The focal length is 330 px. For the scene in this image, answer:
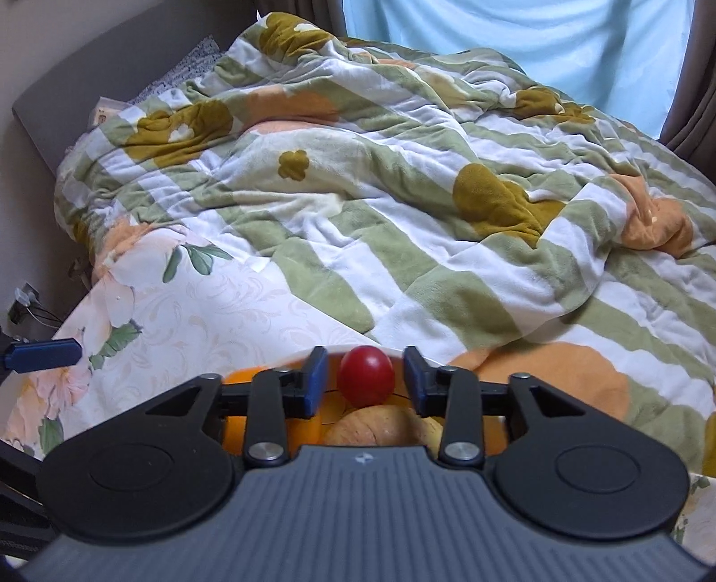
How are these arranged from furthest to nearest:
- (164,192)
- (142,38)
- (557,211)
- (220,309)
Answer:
(142,38) → (164,192) → (557,211) → (220,309)

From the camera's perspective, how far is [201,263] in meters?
0.27

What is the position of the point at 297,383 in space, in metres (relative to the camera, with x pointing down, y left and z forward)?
(0.033, 0.020, 0.097)

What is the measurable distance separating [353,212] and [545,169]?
0.38m

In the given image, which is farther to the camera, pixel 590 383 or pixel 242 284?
pixel 590 383

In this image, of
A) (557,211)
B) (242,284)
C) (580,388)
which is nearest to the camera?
(242,284)

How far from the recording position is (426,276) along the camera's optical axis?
0.41 meters

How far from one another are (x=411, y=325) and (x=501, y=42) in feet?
3.60

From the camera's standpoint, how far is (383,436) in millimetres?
119

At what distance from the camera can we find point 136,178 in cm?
66.3

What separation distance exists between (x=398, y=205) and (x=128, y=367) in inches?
17.47

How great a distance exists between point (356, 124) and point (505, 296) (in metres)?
0.49

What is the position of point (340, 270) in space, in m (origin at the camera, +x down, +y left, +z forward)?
(-0.006, 0.028, 0.439)

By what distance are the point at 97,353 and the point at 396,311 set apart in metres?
0.32

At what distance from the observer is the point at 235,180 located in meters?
0.59

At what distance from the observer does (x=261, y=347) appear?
0.22m

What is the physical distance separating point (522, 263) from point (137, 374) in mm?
419

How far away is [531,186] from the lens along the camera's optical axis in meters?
0.54

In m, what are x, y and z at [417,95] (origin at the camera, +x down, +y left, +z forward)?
(-0.384, -0.119, 0.635)

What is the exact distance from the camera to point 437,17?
0.94 metres

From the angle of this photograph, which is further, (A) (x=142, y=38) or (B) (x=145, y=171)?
(A) (x=142, y=38)

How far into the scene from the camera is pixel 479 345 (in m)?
0.35

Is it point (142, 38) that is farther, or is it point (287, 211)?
point (142, 38)
